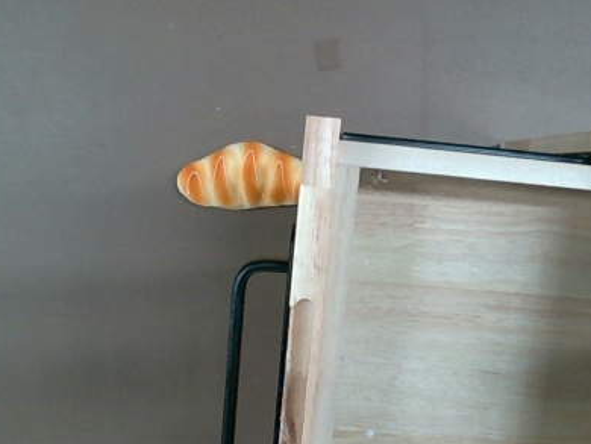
The depth at pixel x=403, y=20 is 22.5 inches.
Of pixel x=129, y=38 and pixel x=465, y=397, the more distant from the viewpoint is pixel x=129, y=38.
Measured from the camera, pixel x=268, y=175 is 21.9 inches away.
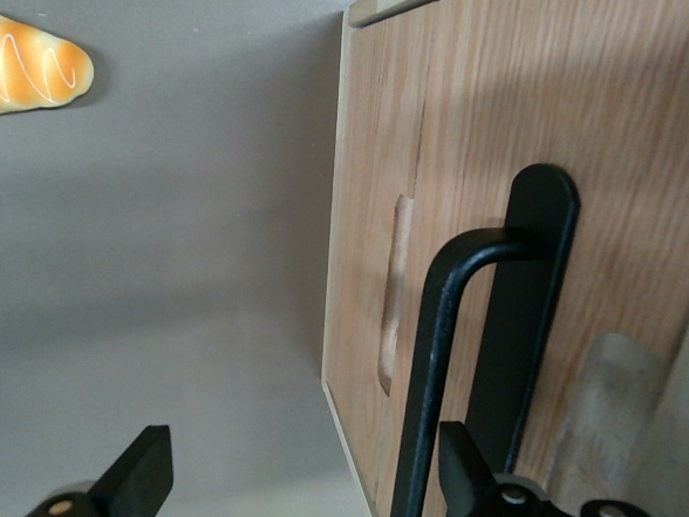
The depth at pixel x=533, y=368 is 5.6 inches.
Of pixel x=50, y=219 and pixel x=65, y=86, the more distant from the viewpoint is pixel x=50, y=219.
Measured from the camera, pixel x=11, y=115 is 12.3 inches away.
